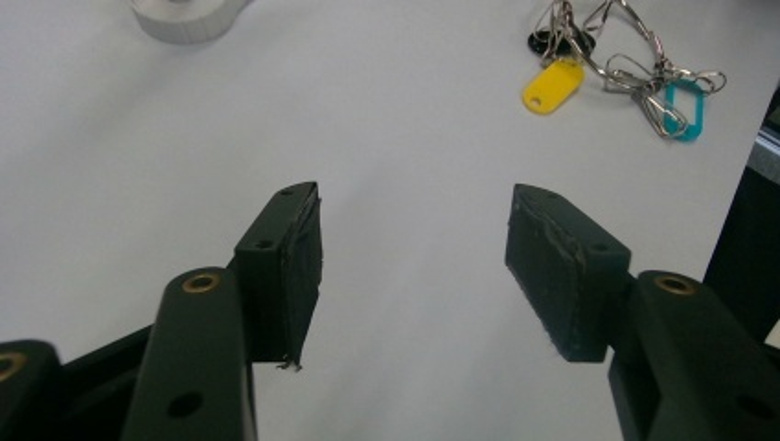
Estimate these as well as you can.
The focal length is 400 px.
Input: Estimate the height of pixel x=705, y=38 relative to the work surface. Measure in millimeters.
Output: 0 millimeters.
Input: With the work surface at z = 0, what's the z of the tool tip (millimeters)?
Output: 94 millimeters.
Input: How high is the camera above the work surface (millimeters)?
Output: 191 millimeters.
